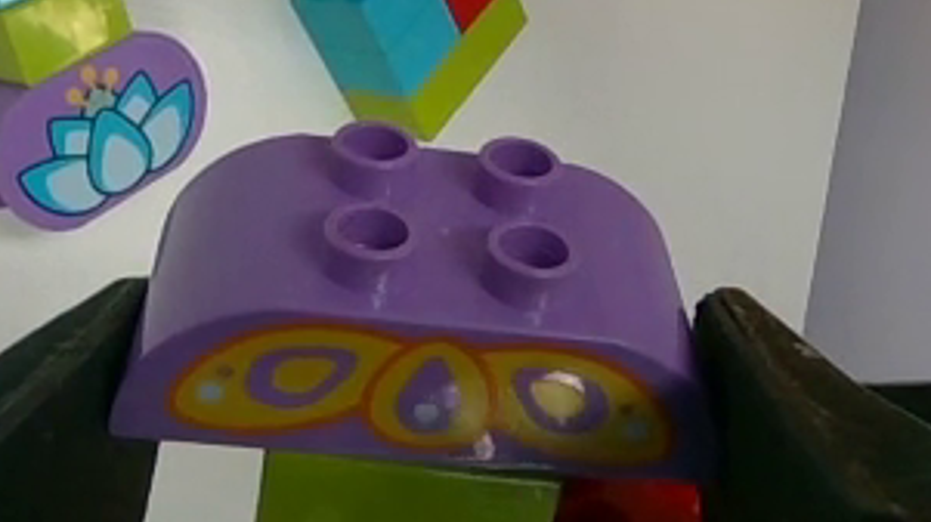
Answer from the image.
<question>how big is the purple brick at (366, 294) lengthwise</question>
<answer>5.4 cm.</answer>
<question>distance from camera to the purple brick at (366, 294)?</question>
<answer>11.5 cm.</answer>
